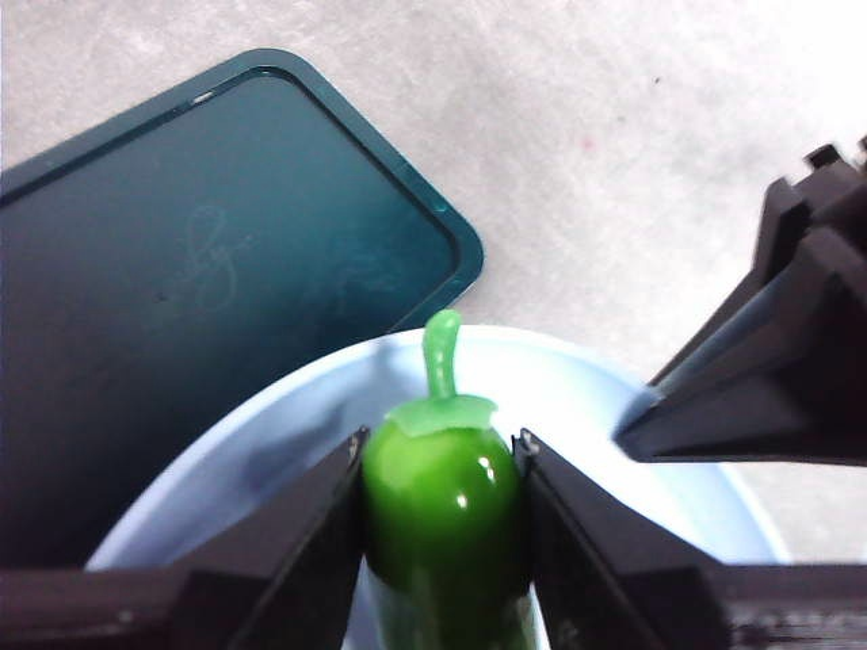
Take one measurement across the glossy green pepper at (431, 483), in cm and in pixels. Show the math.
Real span ≈ 2.8 cm
Opposite edges: (365, 488), (521, 477)
Span in the image = √((521 − 365)² + (488 − 477)²) = 156 px
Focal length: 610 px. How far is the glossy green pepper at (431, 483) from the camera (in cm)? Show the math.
Distance from the camera = focal length × real span / span in the image = 610 × 2.8 / 156 = 10.9 cm
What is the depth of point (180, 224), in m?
0.274
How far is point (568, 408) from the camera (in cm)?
21.2
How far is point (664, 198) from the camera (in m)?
0.373
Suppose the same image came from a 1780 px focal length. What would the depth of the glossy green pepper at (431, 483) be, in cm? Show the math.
Distance from the camera = focal length × real span / span in the image = 1780 × 2.8 / 156 = 31.9 cm
